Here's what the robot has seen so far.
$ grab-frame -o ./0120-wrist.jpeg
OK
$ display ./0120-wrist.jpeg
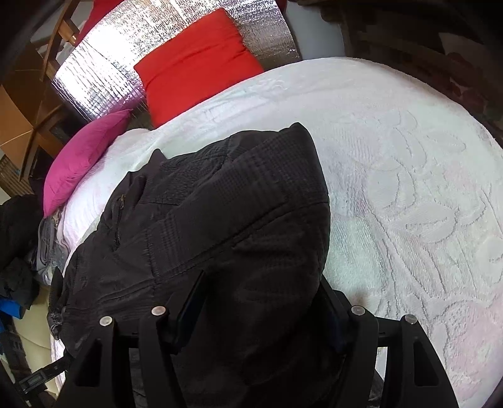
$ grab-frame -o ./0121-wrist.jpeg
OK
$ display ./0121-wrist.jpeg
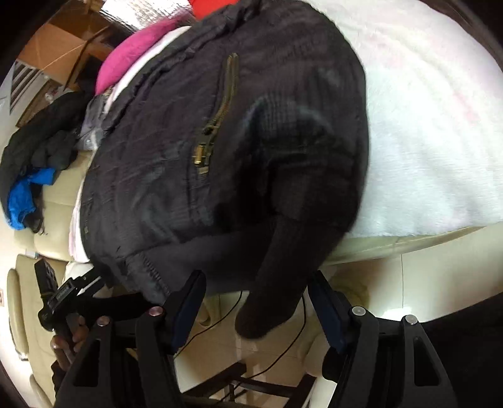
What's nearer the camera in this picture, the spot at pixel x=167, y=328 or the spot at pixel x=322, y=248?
the spot at pixel x=167, y=328
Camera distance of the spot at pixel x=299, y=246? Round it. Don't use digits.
nine centimetres
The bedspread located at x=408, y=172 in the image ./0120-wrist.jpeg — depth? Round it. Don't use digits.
thirteen centimetres
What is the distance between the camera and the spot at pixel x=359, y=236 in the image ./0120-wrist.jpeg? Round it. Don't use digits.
twelve centimetres
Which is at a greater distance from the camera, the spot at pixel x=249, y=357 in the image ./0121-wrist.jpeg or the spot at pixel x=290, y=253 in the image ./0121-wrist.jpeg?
the spot at pixel x=249, y=357 in the image ./0121-wrist.jpeg
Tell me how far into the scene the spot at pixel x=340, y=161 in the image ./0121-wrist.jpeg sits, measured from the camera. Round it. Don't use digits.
eight centimetres
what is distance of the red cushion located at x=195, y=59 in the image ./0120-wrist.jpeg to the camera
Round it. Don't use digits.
forty-two centimetres
